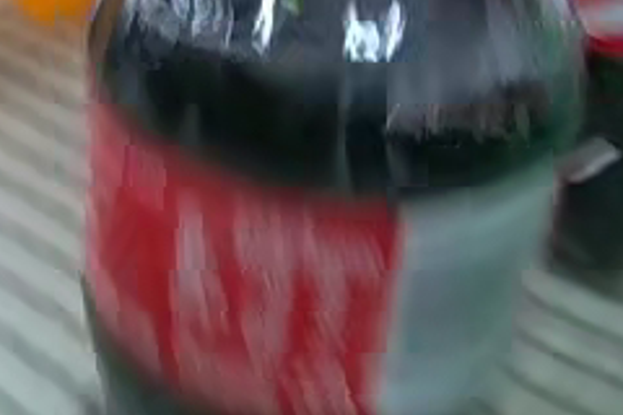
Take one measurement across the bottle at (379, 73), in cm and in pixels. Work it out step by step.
Actual size: about 6.3 cm
Opposite edges: (91, 70), (579, 76)
Size in the image = sqrt((579 - 91)^2 + (76 - 70)^2) = 488 px
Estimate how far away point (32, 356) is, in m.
0.21
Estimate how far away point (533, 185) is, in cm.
12.9
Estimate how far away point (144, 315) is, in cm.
13.4
